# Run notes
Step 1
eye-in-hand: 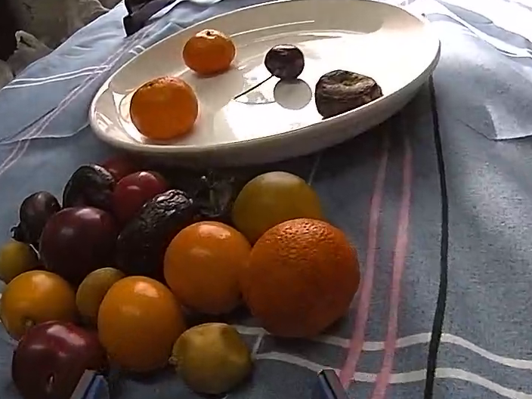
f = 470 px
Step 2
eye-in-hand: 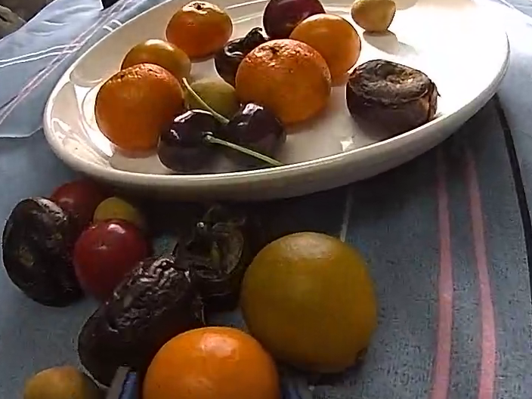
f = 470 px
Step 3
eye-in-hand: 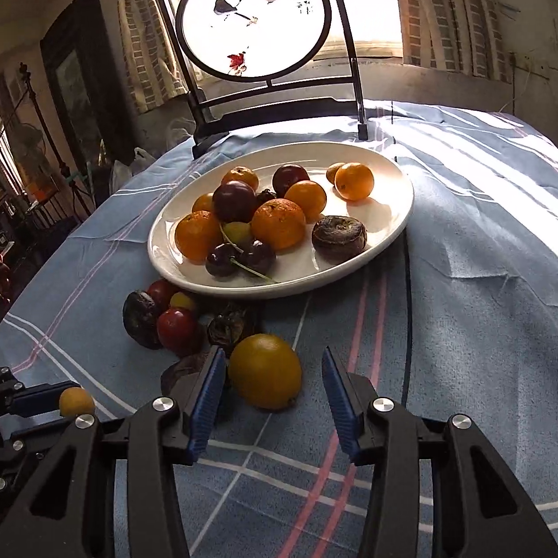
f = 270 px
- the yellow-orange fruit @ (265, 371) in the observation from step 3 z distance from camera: 12.9 cm
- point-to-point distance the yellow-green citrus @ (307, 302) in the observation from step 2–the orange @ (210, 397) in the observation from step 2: 3.5 cm
